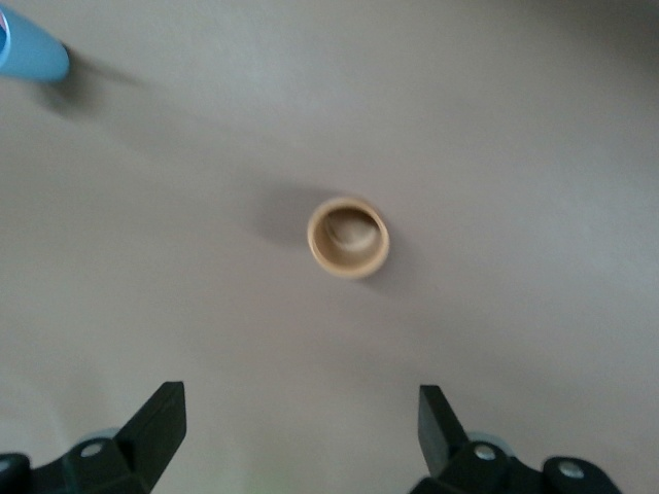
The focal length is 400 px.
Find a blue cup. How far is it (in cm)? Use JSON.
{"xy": [33, 56], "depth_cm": 45.6}
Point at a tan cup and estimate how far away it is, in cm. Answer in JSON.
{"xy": [346, 231], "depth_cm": 52.1}
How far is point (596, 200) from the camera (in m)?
0.51
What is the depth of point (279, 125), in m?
0.52
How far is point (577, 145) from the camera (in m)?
0.50
